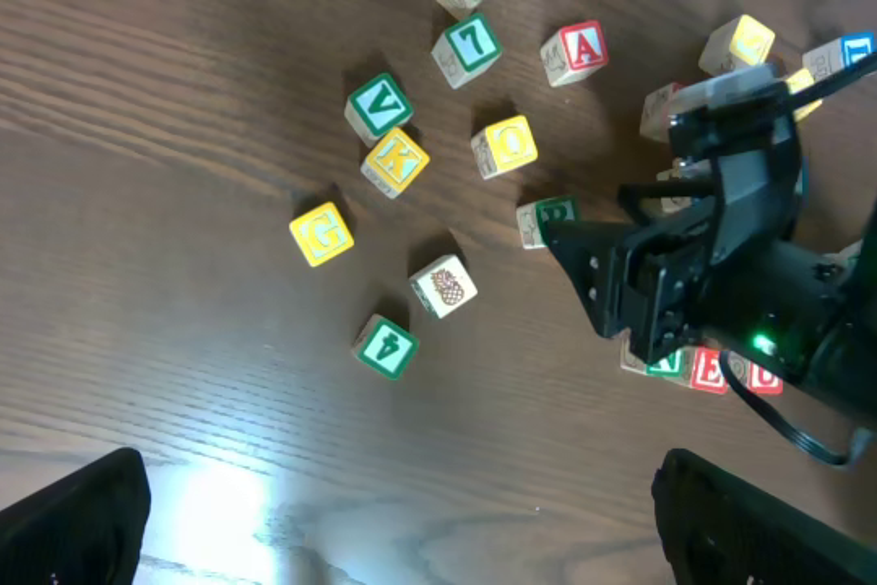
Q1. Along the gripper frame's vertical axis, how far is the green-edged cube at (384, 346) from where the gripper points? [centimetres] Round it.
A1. 10 cm down

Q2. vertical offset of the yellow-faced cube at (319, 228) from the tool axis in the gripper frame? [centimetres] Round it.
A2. 3 cm down

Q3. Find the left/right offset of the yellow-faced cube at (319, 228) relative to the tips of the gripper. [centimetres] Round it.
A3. 5 cm to the left

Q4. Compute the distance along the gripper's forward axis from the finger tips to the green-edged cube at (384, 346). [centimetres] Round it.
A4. about 21 cm

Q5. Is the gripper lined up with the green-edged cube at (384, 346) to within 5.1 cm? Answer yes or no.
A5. no

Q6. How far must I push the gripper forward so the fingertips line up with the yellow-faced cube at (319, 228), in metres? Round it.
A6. about 0.23 m

